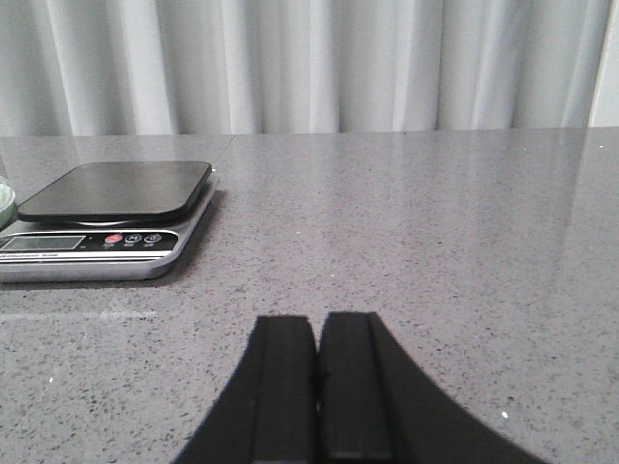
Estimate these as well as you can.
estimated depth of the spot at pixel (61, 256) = 33.5 cm.
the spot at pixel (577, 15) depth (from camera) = 71.3 cm.
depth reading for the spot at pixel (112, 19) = 74.8 cm.
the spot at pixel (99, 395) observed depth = 24.0 cm.
